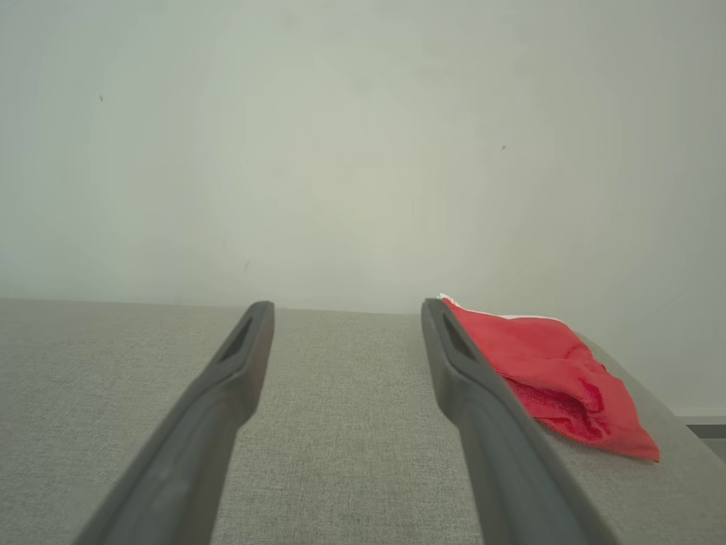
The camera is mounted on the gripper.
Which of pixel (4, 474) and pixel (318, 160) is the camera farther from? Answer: Pixel (318, 160).
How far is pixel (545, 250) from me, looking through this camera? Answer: About 23.2 inches.
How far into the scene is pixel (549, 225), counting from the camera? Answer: About 22.7 inches.
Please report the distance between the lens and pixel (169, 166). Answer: About 21.7 inches.
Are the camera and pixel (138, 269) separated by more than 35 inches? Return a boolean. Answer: False
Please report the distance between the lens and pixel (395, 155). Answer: About 21.5 inches.
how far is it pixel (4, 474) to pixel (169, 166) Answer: About 17.6 inches.
